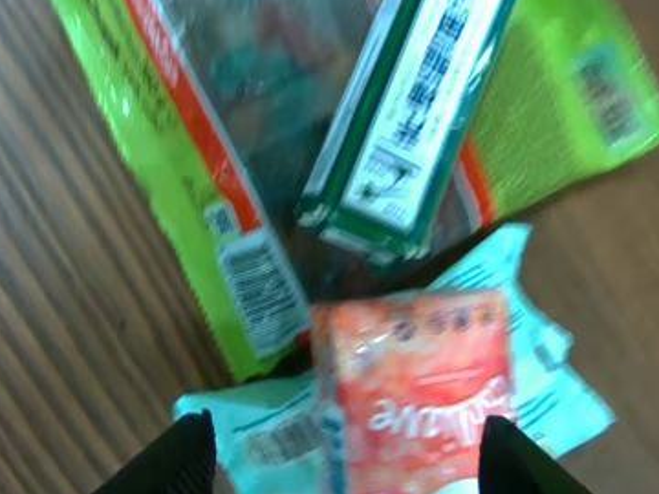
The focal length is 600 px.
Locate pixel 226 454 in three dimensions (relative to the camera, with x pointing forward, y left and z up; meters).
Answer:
(0.183, 0.031, -0.063)

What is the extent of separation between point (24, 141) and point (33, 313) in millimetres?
55

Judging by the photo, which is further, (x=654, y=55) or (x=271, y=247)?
(x=654, y=55)

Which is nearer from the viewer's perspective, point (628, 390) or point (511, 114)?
point (511, 114)

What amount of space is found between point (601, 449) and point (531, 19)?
6.50 inches

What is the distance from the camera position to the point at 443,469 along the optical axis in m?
0.15

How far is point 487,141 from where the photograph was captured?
197 mm

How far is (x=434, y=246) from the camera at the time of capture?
0.20 meters

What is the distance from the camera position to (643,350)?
0.24 metres

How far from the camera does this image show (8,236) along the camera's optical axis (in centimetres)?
19.0

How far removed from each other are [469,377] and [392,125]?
0.237ft

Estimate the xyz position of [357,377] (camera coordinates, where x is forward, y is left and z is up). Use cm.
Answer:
(14.7, -0.7, -3.2)

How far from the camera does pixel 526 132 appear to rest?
203 millimetres

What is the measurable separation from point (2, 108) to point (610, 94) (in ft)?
0.69

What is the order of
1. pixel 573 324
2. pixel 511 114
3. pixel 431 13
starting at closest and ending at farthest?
pixel 431 13, pixel 511 114, pixel 573 324

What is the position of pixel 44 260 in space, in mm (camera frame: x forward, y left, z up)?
(192, 91, -4)

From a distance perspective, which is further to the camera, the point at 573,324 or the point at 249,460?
the point at 573,324

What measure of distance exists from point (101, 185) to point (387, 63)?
101 mm

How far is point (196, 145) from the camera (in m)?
0.18

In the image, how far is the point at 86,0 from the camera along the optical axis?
174mm

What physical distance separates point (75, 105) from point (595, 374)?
0.21 metres

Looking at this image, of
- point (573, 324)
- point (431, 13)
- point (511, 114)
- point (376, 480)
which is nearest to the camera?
point (376, 480)

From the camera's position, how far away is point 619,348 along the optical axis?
234mm
